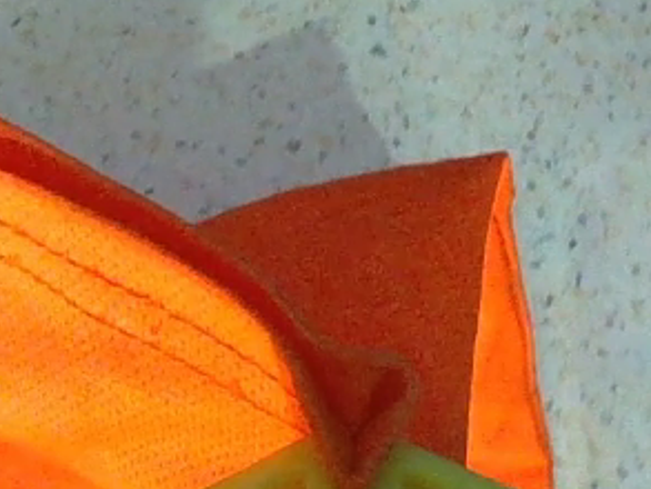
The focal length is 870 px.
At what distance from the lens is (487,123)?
0.828 ft

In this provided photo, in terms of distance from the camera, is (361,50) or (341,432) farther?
(361,50)

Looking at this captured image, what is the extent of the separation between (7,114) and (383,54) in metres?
0.11

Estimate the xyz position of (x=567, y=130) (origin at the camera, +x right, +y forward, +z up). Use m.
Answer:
(0.072, 0.254, 0.034)

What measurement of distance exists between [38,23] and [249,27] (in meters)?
0.06

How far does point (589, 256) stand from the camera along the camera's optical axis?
0.801ft

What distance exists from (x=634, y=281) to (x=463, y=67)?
7.9 centimetres

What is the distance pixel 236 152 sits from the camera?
0.24m

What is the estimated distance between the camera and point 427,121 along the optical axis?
251mm

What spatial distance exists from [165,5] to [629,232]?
15.1 cm

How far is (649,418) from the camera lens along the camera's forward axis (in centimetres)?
23.3

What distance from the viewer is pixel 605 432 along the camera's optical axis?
23.2 centimetres

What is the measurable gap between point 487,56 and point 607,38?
0.129ft

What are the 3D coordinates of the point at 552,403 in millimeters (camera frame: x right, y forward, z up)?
(60, 233, -42)

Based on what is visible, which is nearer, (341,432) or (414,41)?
(341,432)

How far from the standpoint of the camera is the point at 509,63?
25.8 centimetres

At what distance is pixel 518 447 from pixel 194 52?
141 mm

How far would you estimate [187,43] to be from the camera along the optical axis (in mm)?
252

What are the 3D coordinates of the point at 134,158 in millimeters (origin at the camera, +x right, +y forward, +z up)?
(-53, 242, 24)

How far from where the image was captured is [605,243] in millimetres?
245
